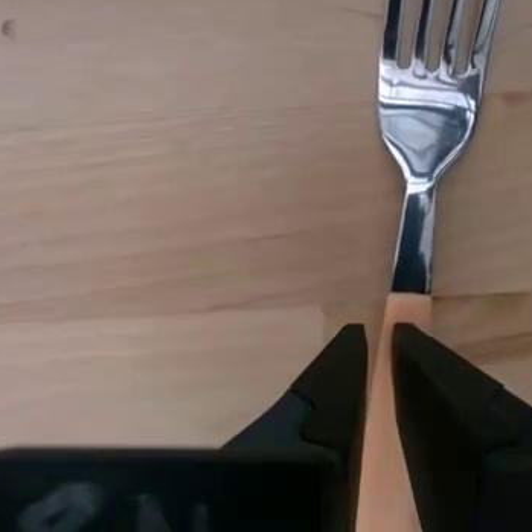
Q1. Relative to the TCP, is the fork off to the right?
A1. yes

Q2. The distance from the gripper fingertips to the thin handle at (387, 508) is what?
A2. It's 4.6 cm.

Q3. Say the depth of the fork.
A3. That's 11.0 cm.

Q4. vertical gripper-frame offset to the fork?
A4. Should be 5.1 cm up.

